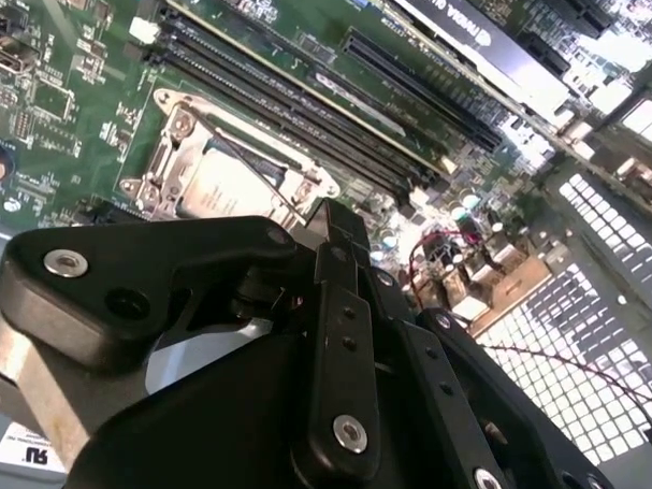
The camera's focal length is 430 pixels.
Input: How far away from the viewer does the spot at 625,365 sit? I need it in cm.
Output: 17.6 cm
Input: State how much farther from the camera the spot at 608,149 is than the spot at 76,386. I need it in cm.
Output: 8.7 cm
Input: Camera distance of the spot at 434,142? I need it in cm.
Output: 21.3 cm
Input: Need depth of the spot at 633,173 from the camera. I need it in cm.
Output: 17.2 cm
